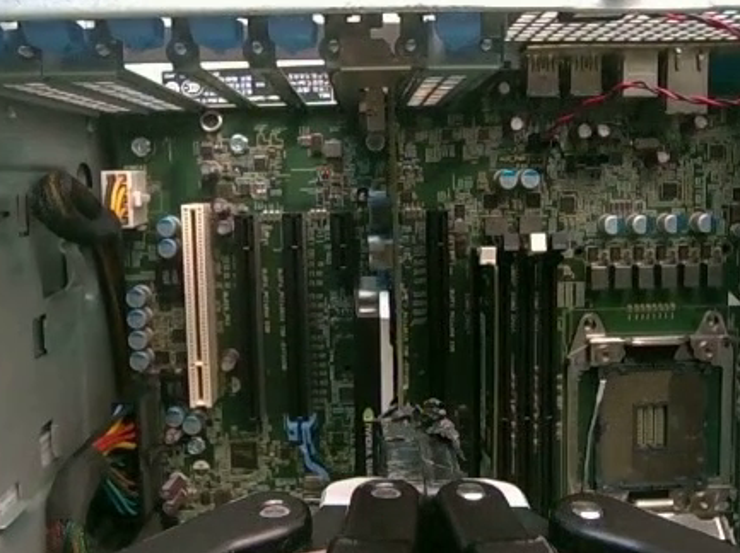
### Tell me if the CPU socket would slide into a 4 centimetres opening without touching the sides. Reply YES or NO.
NO

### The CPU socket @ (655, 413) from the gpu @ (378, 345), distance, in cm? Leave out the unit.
15.2

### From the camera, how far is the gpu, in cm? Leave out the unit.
22.4

